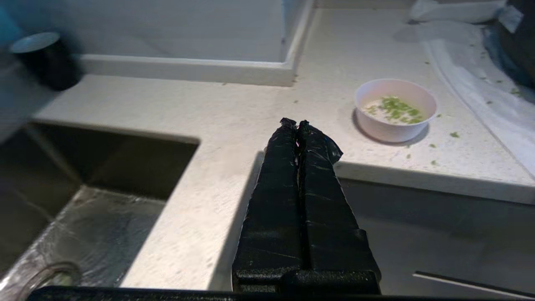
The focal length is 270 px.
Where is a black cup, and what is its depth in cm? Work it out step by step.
Location: (46, 58)
Endpoints: (33, 74), (66, 44)
Span in the image = √((66 − 33)² + (74 − 44)²) = 45 px
True span ≈ 9.4 cm
Distance from the camera = focal length × true span ÷ span in the image = 270 × 9.4 ÷ 45 = 56.4 cm
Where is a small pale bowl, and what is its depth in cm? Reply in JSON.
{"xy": [382, 130], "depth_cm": 39.9}
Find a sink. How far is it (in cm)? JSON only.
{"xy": [84, 218], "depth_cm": 62.5}
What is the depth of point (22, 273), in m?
0.550
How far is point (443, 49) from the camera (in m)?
0.582
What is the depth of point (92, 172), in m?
0.639
